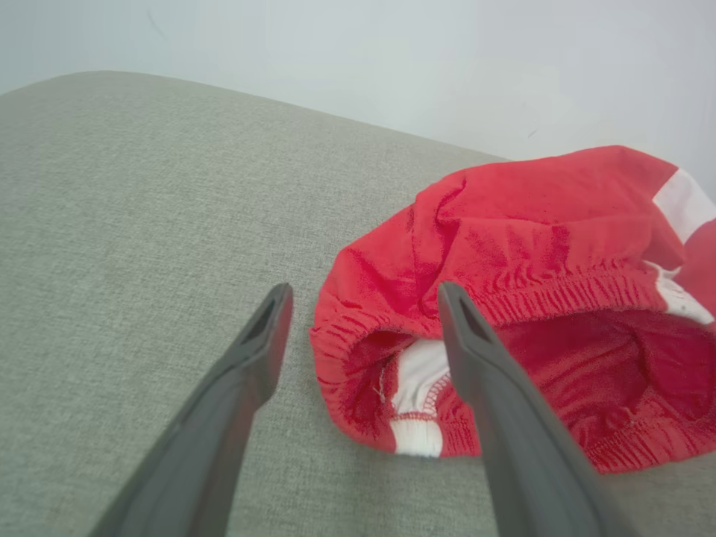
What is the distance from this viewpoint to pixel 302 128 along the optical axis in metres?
0.35

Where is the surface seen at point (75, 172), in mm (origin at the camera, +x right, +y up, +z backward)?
(-179, 61, -225)

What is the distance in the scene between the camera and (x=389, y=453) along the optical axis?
0.14 meters

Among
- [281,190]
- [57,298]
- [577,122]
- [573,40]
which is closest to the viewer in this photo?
[57,298]

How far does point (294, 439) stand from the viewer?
0.457 ft

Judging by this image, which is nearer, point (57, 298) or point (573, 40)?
point (57, 298)

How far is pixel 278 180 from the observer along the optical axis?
0.846 ft

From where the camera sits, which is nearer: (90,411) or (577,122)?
(90,411)

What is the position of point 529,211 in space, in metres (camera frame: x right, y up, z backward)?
(0.093, 0.031, -0.193)

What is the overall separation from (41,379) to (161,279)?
0.06m

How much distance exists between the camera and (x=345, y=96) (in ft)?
1.86

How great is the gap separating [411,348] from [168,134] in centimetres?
25.5

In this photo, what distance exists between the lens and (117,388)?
0.456 feet

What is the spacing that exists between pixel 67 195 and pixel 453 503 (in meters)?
0.26

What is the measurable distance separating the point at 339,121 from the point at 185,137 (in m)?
0.17

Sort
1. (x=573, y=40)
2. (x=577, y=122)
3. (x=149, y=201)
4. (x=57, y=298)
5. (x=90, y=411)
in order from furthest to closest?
(x=577, y=122) > (x=573, y=40) > (x=149, y=201) > (x=57, y=298) > (x=90, y=411)

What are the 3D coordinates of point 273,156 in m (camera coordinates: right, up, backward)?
(-0.066, 0.088, -0.285)

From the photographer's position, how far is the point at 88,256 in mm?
179

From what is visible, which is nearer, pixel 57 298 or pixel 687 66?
pixel 57 298

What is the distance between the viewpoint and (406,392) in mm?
153

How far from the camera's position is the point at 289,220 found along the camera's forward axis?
227 millimetres

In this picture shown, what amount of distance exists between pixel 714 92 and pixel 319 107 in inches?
24.22

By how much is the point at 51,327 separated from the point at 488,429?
17.7 cm
